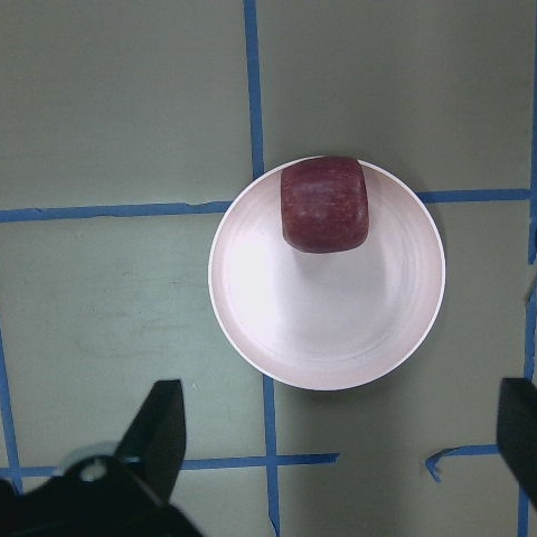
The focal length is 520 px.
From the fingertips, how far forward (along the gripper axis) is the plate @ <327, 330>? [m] 0.295 m
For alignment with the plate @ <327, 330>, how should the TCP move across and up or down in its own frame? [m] right: 0.004 m / down: 0.080 m
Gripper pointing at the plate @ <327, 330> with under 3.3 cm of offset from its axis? no
